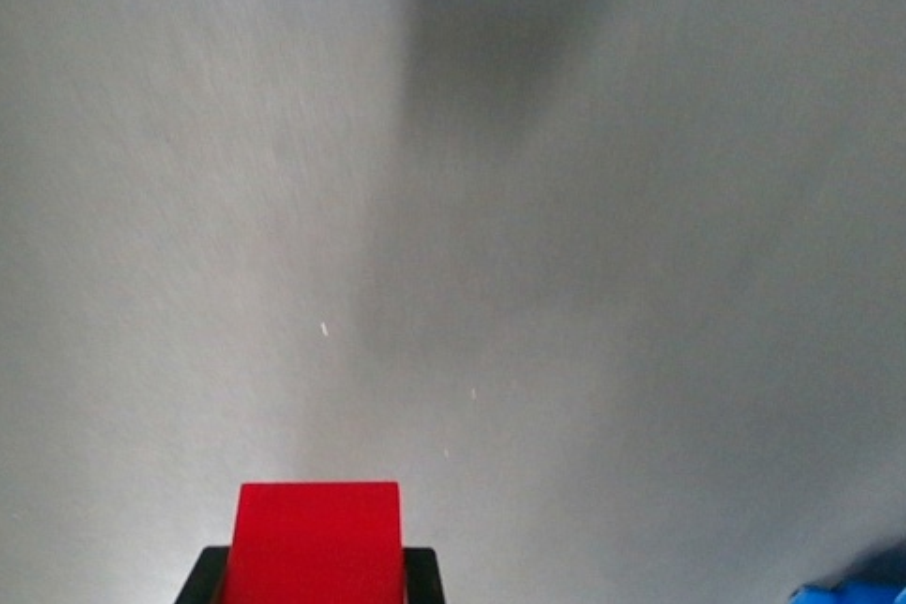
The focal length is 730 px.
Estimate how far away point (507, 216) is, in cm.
24.7
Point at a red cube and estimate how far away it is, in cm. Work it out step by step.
Position in the image: (314, 595)
Edges: (222, 595), (406, 595)
Span in pixels = 406 − 222 = 184 px
Actual span ≈ 3.5 cm
Distance from the camera = focal length × actual span ÷ span in pixels = 730 × 3.5 ÷ 184 = 13.9 cm
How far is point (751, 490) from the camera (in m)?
0.345
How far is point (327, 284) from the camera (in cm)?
27.2
